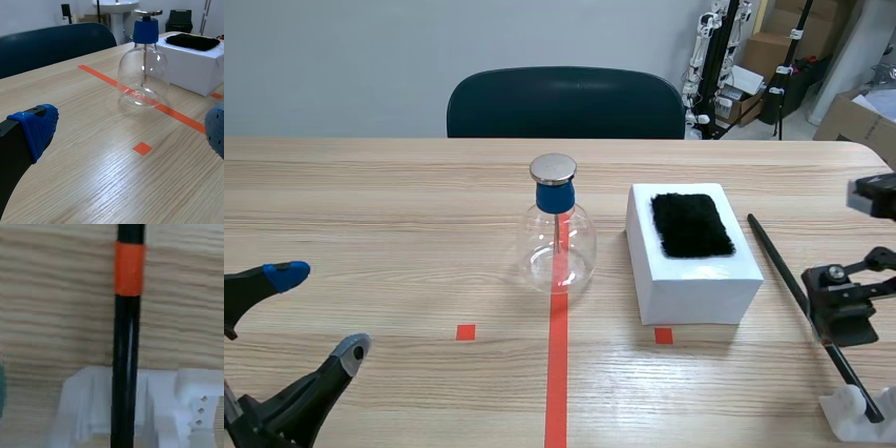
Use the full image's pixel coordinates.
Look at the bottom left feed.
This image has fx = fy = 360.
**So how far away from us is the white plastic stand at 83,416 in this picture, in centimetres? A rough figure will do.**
18 centimetres

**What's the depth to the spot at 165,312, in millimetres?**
185 millimetres

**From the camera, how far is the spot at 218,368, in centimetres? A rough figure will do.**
20 centimetres

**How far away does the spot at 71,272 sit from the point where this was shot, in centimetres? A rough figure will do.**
18 centimetres

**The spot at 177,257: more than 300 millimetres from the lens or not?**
no

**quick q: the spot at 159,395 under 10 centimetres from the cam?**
no

